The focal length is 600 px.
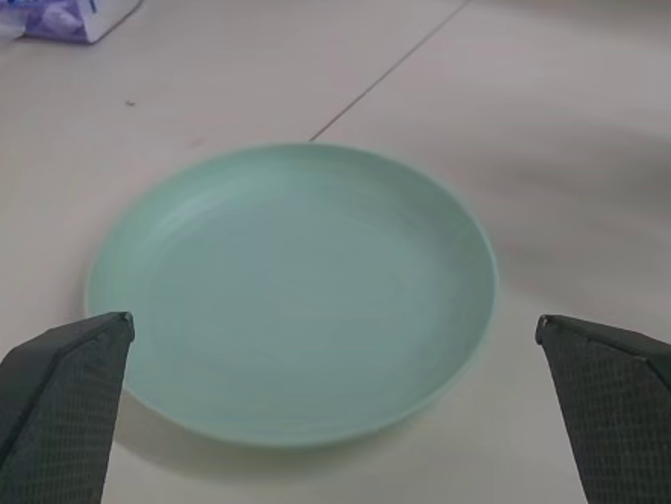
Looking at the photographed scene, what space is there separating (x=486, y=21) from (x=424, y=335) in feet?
1.178

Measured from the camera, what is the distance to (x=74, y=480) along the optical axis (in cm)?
7.2

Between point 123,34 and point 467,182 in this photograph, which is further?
point 123,34

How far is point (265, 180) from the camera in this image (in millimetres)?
352

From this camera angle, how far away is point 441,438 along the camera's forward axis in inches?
9.42

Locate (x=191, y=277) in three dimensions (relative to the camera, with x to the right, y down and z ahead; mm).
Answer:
(-74, 13, 302)

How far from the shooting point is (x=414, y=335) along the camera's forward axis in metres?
0.278

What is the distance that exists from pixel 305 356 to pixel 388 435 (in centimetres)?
5.1

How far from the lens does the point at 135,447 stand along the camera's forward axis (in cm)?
23.3

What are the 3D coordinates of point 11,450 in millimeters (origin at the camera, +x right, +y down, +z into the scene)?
(-34, 21, 58)

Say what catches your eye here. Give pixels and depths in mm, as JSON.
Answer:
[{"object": "plate", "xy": [296, 288], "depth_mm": 298}]

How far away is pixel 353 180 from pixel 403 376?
0.131 m

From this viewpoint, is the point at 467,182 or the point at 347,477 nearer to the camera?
the point at 347,477

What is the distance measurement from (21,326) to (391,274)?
18.7 centimetres

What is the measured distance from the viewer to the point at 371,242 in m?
0.319

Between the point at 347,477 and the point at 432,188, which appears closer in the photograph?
the point at 347,477

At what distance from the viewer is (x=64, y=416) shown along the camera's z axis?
0.229ft

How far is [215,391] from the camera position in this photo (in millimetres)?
248
